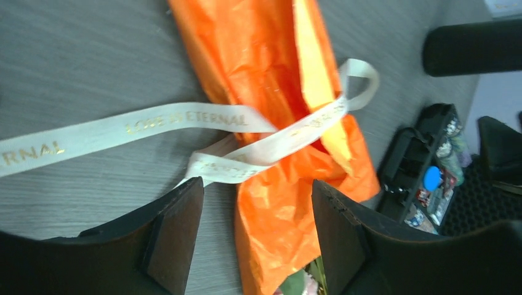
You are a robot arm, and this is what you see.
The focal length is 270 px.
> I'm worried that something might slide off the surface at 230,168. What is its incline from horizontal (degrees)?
25 degrees
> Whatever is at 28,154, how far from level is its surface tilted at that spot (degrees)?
3 degrees
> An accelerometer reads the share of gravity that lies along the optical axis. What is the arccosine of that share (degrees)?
39 degrees
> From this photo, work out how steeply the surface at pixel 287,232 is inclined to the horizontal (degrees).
20 degrees
